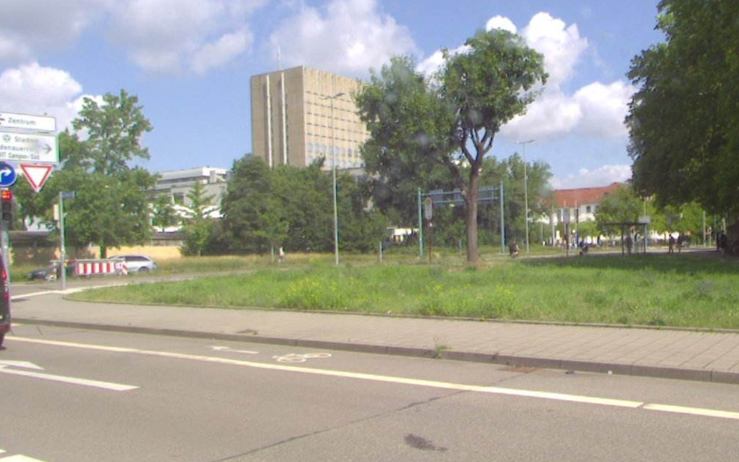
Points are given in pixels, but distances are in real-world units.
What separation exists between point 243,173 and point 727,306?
2818 inches

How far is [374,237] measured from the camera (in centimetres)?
7775

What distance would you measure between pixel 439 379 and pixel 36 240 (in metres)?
71.6

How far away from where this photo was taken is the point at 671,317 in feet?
39.2

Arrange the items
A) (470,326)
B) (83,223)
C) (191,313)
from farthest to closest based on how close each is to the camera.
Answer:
(83,223)
(191,313)
(470,326)

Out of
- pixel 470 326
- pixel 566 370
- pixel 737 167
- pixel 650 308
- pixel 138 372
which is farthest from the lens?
pixel 737 167

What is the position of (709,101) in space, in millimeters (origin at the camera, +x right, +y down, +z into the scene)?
(18265, -6761, 37037)

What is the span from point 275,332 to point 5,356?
415 centimetres

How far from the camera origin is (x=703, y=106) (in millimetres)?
35462

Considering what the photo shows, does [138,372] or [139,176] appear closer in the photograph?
[138,372]

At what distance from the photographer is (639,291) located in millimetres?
18153

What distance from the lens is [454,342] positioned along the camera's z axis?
11.3 metres

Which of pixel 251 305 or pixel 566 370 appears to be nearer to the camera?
pixel 566 370

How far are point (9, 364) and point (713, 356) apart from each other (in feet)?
32.0

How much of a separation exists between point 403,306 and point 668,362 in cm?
776

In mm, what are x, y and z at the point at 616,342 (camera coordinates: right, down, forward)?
(3666, 1594, 10348)

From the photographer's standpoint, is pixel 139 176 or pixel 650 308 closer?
pixel 650 308

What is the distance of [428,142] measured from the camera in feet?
106

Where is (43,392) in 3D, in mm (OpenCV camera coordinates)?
(-3553, 1743, 8676)

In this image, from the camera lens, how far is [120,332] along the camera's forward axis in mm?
15578

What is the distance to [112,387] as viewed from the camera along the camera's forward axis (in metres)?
8.88

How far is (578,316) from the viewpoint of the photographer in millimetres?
12617

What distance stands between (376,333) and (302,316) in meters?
3.45
